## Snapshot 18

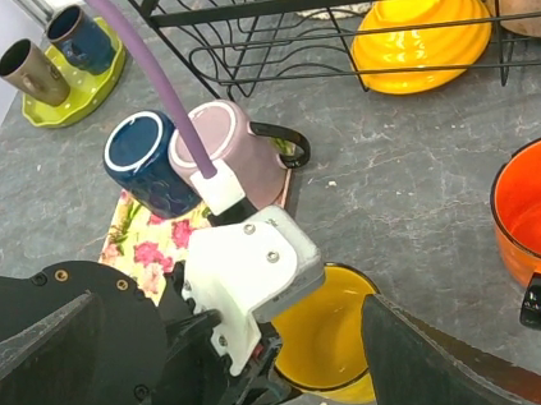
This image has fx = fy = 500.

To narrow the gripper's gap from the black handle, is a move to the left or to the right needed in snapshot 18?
Right
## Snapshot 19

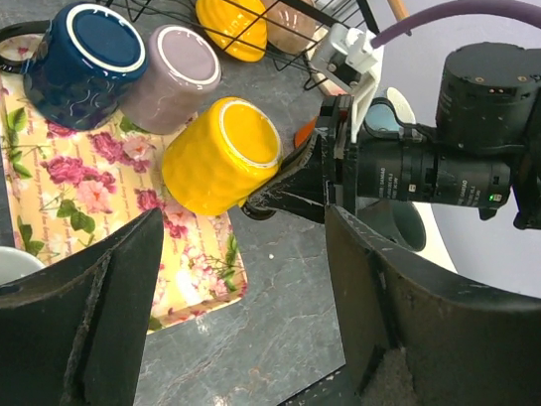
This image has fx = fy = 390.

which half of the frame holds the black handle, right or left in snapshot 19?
Left
